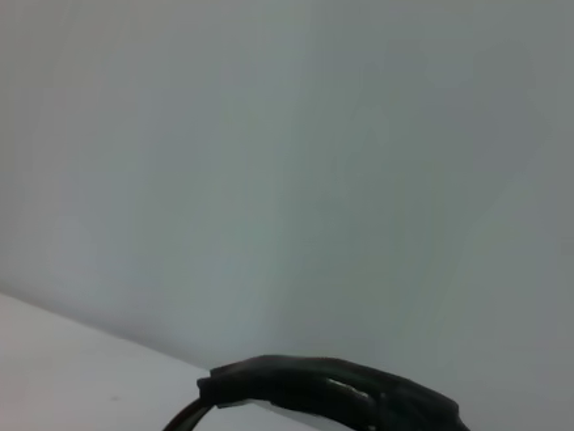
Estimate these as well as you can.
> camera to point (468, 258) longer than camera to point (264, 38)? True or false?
False.
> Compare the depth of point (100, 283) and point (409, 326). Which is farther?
Point (100, 283).
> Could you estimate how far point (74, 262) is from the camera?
777mm.
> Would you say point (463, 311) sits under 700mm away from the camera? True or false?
True.
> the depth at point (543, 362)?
496mm.
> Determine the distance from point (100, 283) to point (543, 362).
427mm.
